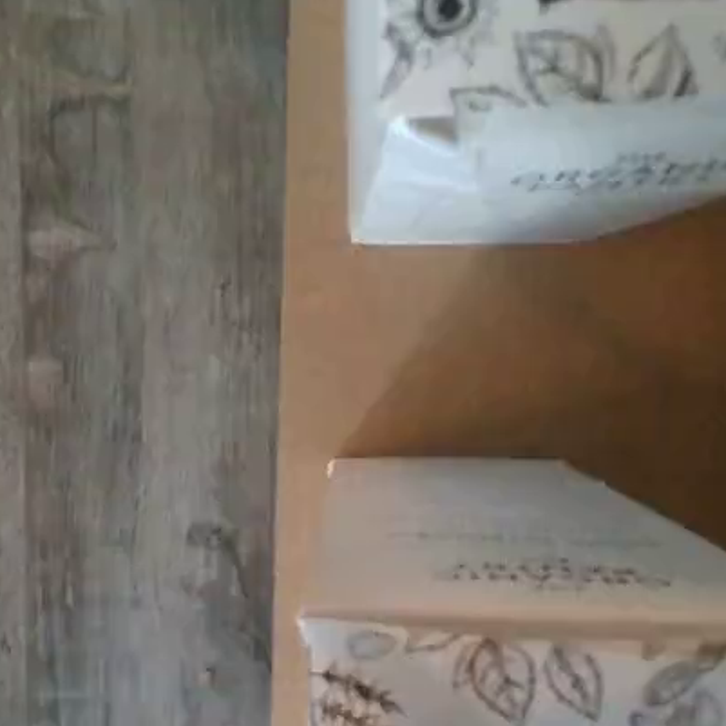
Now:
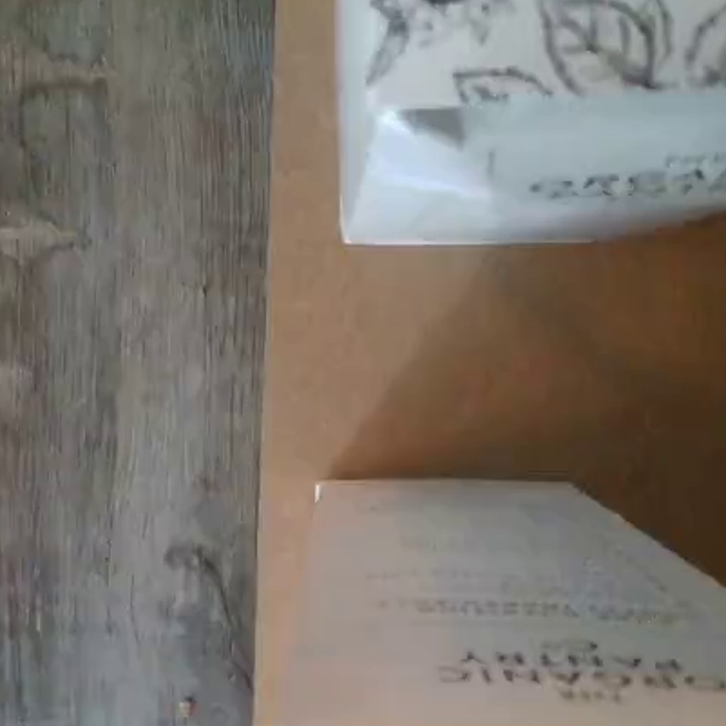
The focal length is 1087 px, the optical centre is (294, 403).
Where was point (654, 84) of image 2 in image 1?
[603, 97]
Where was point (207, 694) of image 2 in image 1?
[226, 664]
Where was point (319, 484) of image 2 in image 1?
[331, 462]
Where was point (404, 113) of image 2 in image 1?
[409, 120]
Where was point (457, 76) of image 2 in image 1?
[451, 92]
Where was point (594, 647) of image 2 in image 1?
[564, 560]
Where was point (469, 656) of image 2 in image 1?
[461, 565]
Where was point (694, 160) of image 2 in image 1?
[641, 158]
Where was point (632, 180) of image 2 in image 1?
[593, 174]
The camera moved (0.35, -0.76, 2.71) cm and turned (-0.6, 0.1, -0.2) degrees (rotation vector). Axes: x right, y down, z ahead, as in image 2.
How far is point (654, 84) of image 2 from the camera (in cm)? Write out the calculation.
Match in image 1: (603, 97)
Lens distortion: small
With the camera's turn undone = (603, 97) rotated by (0.6, -0.1, 0.2) degrees = (603, 86)
Shift in x = 603 - 654 = -51 px
Pixels from centre = 603 - 294 = 309 px
Depth = (focal length * move right - pixels from centre * move ahead) / shift = (1087 * 0.35 - 309 * 2.71) / (-51) = (380.45 - 837.39) / (-51) = -456.94 / (-51) = 9.0 cm
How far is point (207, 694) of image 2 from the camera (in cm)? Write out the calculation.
Match in image 1: (226, 664)
Lens distortion: small
With the camera's turn undone = (226, 664) rotated by (0.6, -0.1, 0.2) degrees = (223, 652)
Shift in y = 652 - 694 = -42 px
Pixels from centre = 652 - 403 = 249 px
Depth = (focal length * move down - pixels from centre * move ahead) / shift = (1087 * (-0.76) - 249 * 2.71) / (-42) = (-826.12 - 674.79) / (-42) = -1500.91 / (-42) = 35.7 cm
